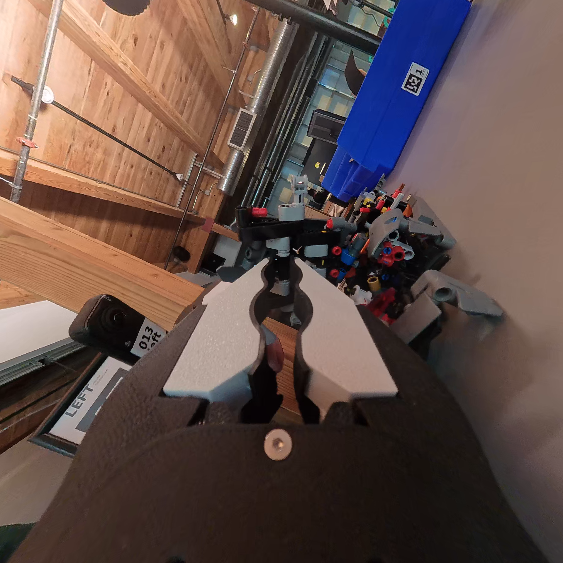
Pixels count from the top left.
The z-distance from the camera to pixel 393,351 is 7.5 cm.
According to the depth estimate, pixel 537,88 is 13.9 cm from the camera.
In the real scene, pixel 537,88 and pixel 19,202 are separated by 343.5 cm, point to point.
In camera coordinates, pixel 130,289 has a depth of 65.2 cm.
